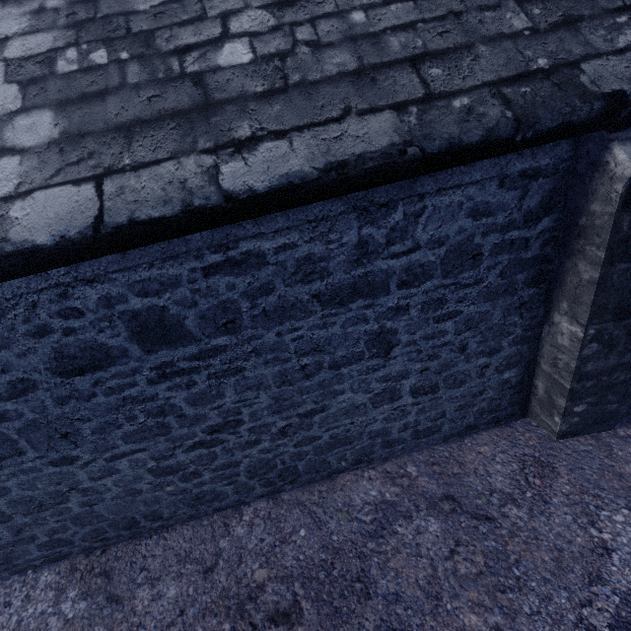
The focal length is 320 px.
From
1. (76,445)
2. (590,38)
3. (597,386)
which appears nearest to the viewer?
(590,38)

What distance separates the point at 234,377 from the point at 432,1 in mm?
3015

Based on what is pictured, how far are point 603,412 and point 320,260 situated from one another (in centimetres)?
308

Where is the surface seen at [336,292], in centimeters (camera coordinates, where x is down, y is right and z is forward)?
(-17, 15, 230)

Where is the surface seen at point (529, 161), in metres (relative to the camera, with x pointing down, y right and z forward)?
(-1.04, 1.45, 2.13)

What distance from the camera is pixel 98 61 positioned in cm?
206

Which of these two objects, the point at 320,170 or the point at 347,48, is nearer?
the point at 320,170

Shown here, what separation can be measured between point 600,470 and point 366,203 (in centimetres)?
316

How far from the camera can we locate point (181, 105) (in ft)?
6.34

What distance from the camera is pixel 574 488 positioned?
8.99 ft

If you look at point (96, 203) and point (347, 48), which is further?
point (347, 48)

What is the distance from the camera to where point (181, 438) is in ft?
8.77

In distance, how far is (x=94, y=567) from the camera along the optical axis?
3.00 meters

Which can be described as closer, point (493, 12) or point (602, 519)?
point (493, 12)

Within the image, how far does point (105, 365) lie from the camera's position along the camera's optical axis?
223 cm

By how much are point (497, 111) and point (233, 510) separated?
3926 millimetres

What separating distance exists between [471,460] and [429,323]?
160 cm

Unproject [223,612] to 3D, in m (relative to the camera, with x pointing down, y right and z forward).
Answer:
(2.36, -0.73, 2.50)

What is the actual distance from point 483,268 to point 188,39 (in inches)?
103

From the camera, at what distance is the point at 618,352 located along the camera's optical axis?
262 cm

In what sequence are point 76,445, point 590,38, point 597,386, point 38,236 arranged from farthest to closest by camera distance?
point 597,386
point 76,445
point 590,38
point 38,236

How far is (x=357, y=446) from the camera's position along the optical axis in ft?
10.3

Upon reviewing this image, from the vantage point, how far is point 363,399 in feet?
9.35
